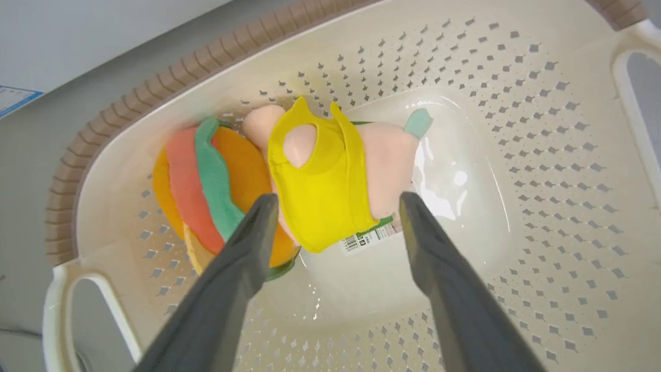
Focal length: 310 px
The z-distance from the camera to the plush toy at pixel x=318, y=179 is 18.6 cm.
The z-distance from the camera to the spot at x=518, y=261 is 25.6 cm.
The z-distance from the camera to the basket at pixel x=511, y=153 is 24.1 cm.
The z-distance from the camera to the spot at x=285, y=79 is 17.7 cm.
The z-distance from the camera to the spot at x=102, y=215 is 17.1 cm.
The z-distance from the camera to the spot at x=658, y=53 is 11.5 cm.
